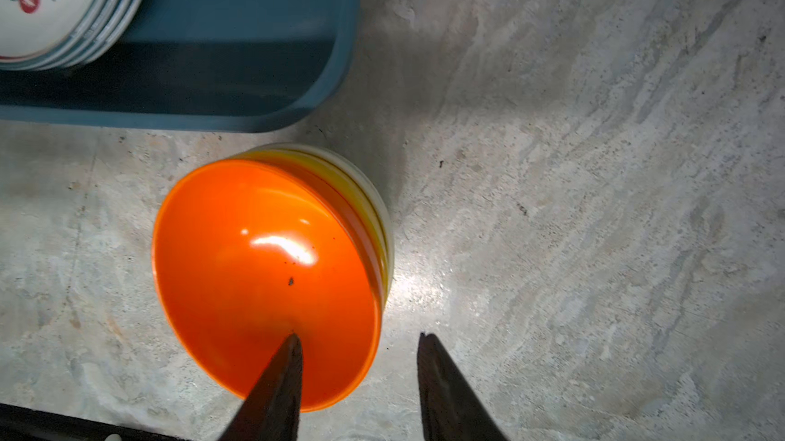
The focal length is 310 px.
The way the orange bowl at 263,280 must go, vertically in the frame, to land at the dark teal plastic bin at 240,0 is up.
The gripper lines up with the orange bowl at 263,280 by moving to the left.
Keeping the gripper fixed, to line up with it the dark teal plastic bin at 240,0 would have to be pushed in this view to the right.
